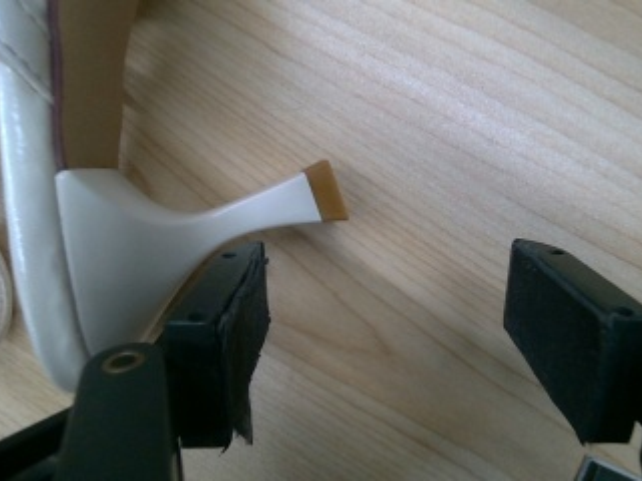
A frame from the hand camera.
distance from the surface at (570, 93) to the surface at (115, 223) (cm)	12.1
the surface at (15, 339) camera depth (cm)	12.8
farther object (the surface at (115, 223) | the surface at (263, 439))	surface at (263, 439)
